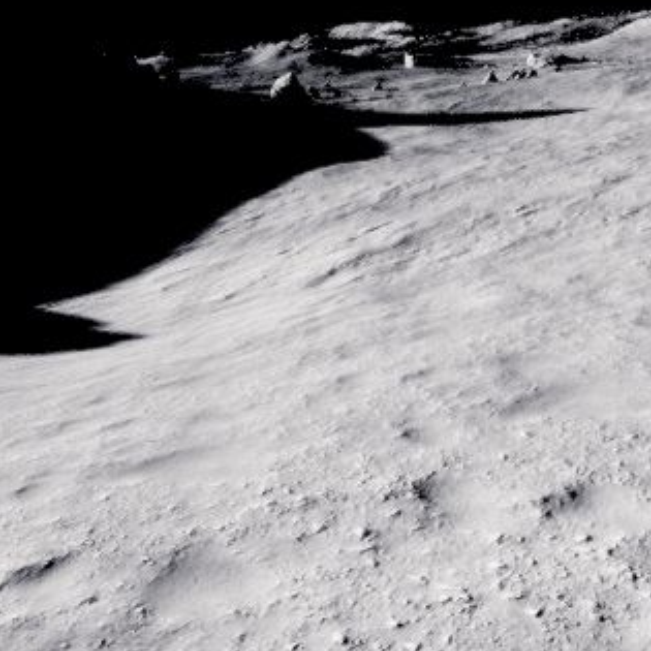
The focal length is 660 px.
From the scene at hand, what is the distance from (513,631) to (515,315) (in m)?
8.63

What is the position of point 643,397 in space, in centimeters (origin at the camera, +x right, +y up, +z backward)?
(314, -79, -718)

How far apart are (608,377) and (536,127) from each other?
48144mm

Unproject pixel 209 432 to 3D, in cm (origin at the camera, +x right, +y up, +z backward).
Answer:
(-145, -134, -802)

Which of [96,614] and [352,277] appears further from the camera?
[352,277]

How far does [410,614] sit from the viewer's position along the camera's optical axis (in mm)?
3872

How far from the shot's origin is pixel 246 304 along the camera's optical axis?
19204 mm

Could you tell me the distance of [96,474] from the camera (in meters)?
6.83

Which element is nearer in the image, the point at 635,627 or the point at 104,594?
the point at 635,627

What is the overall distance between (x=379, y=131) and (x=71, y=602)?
206ft

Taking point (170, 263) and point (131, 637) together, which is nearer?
point (131, 637)

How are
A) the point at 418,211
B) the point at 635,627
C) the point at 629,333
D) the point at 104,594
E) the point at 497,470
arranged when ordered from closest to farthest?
the point at 635,627 → the point at 104,594 → the point at 497,470 → the point at 629,333 → the point at 418,211

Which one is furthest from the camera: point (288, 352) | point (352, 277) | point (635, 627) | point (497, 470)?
point (352, 277)

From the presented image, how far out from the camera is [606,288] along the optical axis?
12524 mm

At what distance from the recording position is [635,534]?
4.56 metres

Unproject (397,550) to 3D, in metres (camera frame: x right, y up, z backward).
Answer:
(0.51, -1.62, -4.65)

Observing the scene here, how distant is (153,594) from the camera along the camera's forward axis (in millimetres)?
4301

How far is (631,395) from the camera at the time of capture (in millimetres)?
7290

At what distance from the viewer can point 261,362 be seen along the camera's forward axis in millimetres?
11687

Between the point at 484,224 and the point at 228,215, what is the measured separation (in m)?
17.1

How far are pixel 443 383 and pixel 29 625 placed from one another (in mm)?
5924

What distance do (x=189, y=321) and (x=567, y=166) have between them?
1862cm

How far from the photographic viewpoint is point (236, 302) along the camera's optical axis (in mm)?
19996
